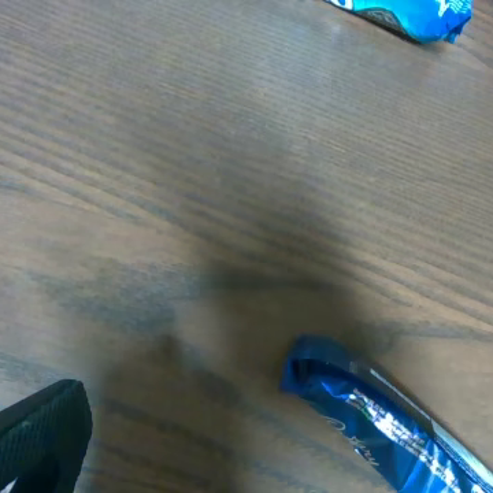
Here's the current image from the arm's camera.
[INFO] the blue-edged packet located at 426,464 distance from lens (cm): 17.2
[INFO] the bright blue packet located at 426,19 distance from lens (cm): 27.2
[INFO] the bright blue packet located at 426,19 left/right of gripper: right
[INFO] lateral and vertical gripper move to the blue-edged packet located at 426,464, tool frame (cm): right by 5.4 and down by 8.0
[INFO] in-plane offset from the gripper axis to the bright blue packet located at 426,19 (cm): right by 8.4 and up by 7.8
